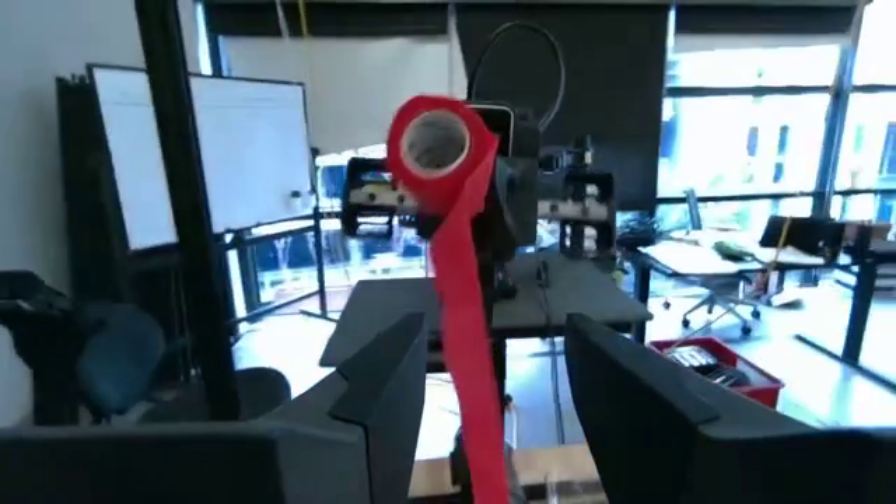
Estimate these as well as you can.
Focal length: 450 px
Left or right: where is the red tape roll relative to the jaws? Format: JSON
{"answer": "left"}

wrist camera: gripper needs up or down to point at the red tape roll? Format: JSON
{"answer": "up"}

